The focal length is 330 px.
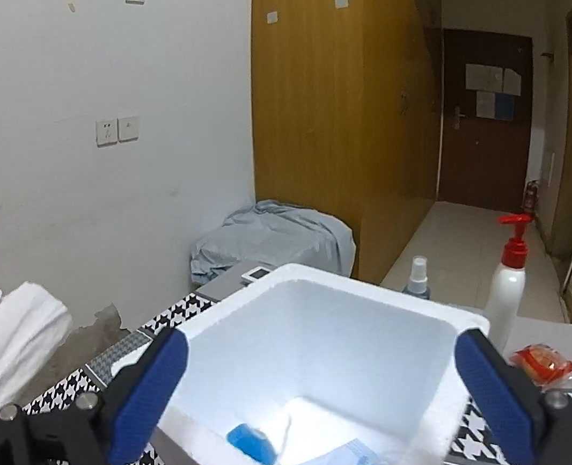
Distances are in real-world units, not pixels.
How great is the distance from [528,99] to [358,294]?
3.797 metres

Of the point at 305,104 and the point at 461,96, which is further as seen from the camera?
the point at 461,96

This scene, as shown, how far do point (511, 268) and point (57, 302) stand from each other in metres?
0.408

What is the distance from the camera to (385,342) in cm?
22.8

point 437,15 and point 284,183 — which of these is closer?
point 284,183

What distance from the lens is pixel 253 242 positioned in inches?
53.64

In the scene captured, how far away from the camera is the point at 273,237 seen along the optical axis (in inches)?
54.32

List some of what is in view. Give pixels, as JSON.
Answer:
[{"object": "blue roll", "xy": [250, 441]}]

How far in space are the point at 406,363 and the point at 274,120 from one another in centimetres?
148.9

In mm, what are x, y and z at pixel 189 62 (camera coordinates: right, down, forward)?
(-418, -701, 1200)

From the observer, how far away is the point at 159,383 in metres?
0.090

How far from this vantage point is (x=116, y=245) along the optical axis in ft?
3.619

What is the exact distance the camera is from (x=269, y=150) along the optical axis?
1623 millimetres

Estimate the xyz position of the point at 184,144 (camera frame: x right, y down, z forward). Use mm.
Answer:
(-427, -365, 1297)

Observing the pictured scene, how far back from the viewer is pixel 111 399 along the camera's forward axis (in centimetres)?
7.1

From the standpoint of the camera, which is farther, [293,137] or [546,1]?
[546,1]

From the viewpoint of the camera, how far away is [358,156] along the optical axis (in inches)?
54.12

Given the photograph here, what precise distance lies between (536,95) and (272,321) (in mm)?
3860
